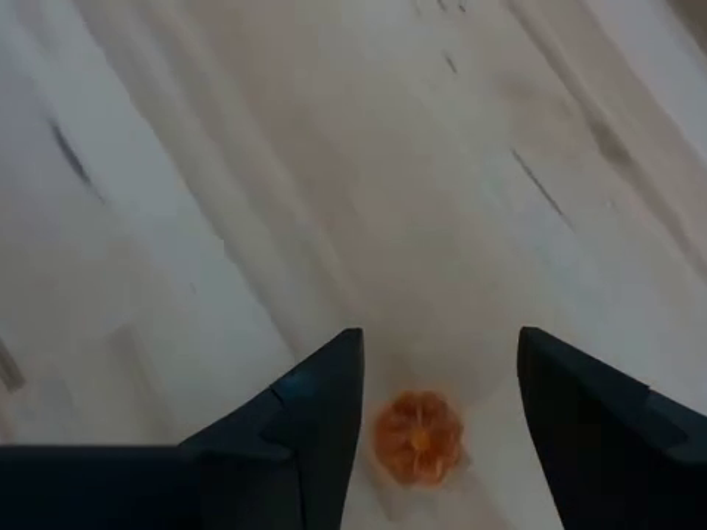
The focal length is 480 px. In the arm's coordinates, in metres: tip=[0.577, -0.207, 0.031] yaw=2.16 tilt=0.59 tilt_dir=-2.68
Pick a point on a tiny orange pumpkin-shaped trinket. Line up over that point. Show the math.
Tiny orange pumpkin-shaped trinket: pixel (420, 427)
Going straight down, the gripper lands at: (423, 354)
Gap right in the picture ≈ -0.002 m
Gap up in the picture ≈ -0.019 m
Picture right, in the arm's axes = (cos(yaw), sin(yaw)) = (cos(2.16), sin(2.16)) = (-0.556, 0.831)
Picture up, in the arm's axes = (-sin(yaw), cos(yaw)) = (-0.831, -0.556)
Move = gap right · picture right + gap up · picture up = -0.002 · (-0.556, 0.831) + (-0.019) · (-0.831, -0.556) = (0.017, 0.009) m
Target = tip + move = (0.577, -0.207) + (0.017, 0.009) = (0.594, -0.198) m
Length of the move = √(0.017² + 0.009²) = 0.019 m
Lined up before moving (within 0.02 m)? 0.019 < 0.02, so yes
